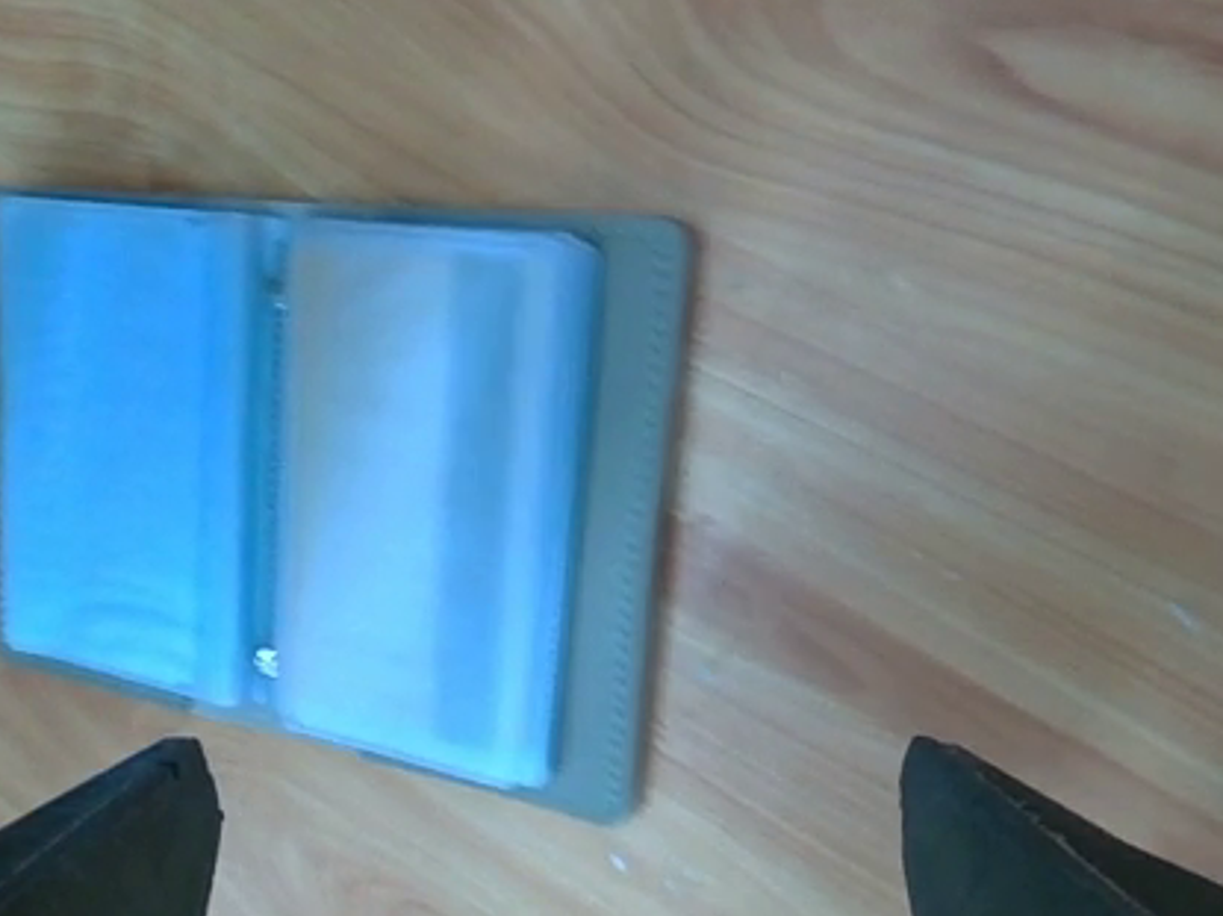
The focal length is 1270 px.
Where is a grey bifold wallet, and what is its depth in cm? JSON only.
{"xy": [313, 407], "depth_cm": 23.0}
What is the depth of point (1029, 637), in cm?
19.1
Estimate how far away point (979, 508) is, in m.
0.191
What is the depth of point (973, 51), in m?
0.180
